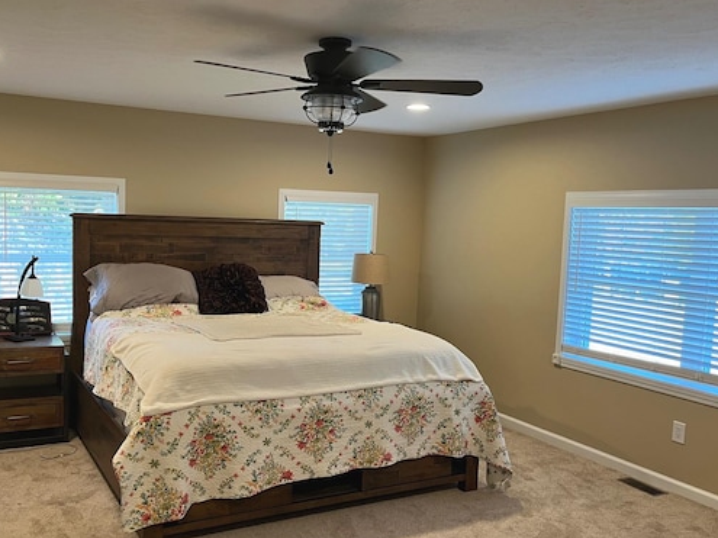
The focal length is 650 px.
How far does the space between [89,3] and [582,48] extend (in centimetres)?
203

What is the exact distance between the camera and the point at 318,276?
5348 millimetres

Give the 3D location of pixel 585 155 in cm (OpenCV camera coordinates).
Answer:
(152, -76, 451)

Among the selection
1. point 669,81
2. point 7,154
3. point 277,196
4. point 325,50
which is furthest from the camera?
point 277,196

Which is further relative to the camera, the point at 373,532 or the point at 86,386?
the point at 86,386

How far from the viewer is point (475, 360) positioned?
547cm

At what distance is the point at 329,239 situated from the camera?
5.64 m

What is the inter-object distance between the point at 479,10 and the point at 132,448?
2.23m

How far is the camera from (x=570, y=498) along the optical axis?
373 cm

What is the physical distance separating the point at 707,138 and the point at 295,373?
2674mm

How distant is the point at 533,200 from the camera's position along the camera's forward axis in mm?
4900

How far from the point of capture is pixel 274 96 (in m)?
4.08

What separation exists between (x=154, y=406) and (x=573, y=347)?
9.82 ft

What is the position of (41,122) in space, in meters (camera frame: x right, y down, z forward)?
(-2.18, -1.00, 4.35)

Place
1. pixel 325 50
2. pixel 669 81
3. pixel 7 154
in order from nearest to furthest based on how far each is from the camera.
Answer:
pixel 325 50 → pixel 669 81 → pixel 7 154

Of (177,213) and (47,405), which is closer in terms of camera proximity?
(47,405)

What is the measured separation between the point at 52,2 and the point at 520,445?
3.91 meters

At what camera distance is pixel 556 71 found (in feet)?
10.9

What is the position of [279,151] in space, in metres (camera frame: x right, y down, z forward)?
(-0.65, -0.96, 5.28)

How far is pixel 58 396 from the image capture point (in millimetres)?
4070

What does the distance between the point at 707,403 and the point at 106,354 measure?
3.38m

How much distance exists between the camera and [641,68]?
3.22 m

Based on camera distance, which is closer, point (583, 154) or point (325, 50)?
point (325, 50)
